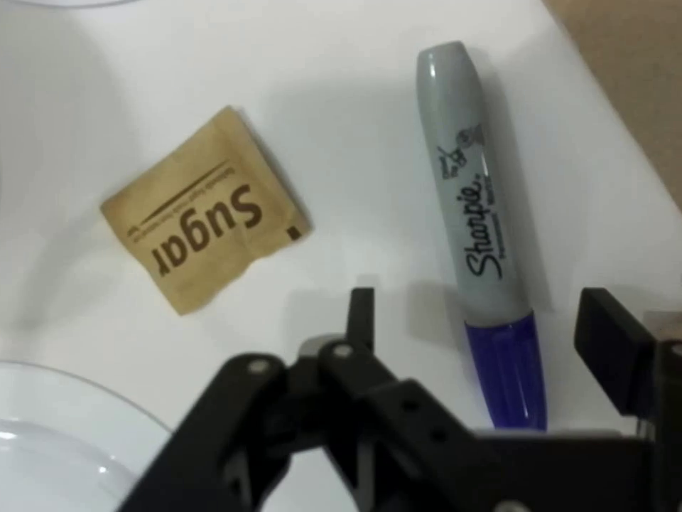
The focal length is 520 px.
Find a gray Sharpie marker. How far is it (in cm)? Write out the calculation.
Position in the image: (475, 220)
Opposite edges: (449, 246), (509, 234)
Apparent size = √((509 − 449)² + (246 − 234)²) = 61 px
Physical size ≈ 1.9 cm
Depth = focal length × physical size / apparent size = 520 × 1.9 / 61 = 16.2 cm
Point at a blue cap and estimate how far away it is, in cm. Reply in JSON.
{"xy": [509, 369], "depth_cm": 17.3}
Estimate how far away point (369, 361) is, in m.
0.12
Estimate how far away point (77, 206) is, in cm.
18.6
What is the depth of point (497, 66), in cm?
15.8
